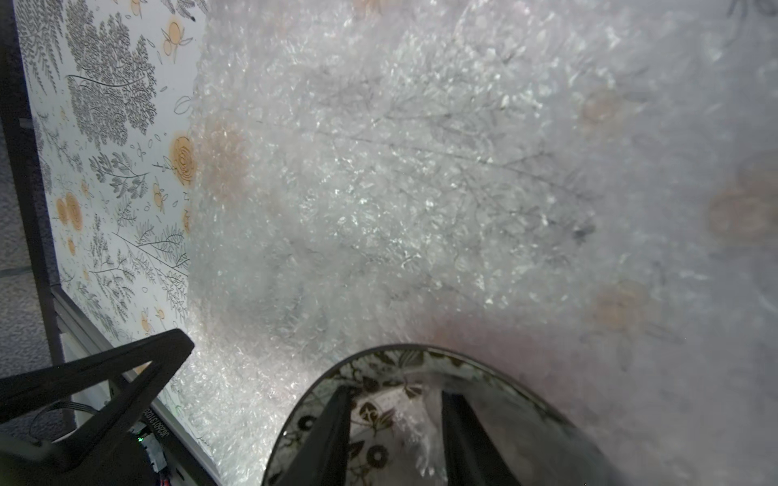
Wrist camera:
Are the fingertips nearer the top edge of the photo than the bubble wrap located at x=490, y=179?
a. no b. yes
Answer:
a
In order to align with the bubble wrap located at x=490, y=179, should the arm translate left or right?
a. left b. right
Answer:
b
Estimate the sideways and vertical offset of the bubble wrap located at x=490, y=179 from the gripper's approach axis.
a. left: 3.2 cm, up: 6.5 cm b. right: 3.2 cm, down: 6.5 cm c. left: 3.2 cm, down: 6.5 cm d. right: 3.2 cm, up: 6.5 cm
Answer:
d
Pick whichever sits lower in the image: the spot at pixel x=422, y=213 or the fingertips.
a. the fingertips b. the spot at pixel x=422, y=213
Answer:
a
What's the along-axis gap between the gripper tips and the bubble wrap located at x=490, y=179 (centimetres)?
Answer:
2.9 cm.
